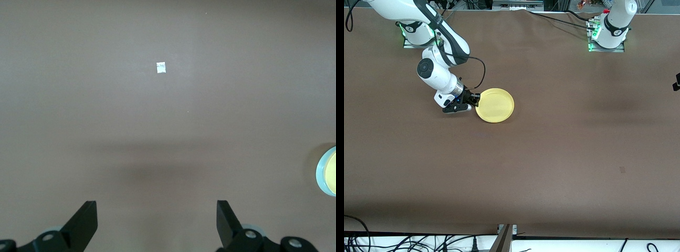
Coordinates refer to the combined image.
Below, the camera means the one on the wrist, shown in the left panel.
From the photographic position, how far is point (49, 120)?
58.7 centimetres

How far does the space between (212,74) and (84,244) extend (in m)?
0.55

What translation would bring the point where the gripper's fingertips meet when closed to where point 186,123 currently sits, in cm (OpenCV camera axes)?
(6.1, -7.5, 44.5)

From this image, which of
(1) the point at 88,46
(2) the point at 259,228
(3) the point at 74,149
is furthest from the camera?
(2) the point at 259,228

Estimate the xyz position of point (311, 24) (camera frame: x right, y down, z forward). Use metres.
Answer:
(0.411, -0.300, 0.586)

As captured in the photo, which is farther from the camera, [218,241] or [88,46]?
[218,241]

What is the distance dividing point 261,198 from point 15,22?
34.86 inches

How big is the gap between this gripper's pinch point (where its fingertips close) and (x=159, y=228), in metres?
0.55

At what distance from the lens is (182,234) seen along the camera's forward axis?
66.1cm

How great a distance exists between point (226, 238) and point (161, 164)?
503mm

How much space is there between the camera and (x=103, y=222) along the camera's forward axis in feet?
2.10

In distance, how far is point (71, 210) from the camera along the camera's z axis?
63.0 centimetres

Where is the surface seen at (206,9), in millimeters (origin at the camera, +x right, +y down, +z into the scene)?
(103, -332, 566)

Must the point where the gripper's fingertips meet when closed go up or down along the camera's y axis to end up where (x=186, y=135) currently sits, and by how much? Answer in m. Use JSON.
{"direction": "up", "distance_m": 0.040}

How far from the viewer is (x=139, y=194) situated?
0.63 meters

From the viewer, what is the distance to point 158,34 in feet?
1.87

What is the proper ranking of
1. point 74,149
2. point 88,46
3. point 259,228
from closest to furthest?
point 88,46, point 74,149, point 259,228

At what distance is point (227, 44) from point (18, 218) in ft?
2.70

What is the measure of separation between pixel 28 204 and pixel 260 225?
0.74 m

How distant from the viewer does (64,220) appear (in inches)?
24.93

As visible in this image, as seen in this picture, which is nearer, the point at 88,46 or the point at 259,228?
the point at 88,46

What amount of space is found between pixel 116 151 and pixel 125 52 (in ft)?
0.95

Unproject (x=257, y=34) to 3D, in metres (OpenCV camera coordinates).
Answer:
(0.252, -0.270, 0.583)

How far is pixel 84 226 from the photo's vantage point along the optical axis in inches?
5.05

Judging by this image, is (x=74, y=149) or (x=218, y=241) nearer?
(x=74, y=149)

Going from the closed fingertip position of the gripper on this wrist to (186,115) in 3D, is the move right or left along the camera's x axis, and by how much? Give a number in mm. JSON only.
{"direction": "right", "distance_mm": 61}

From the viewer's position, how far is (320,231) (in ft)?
2.25
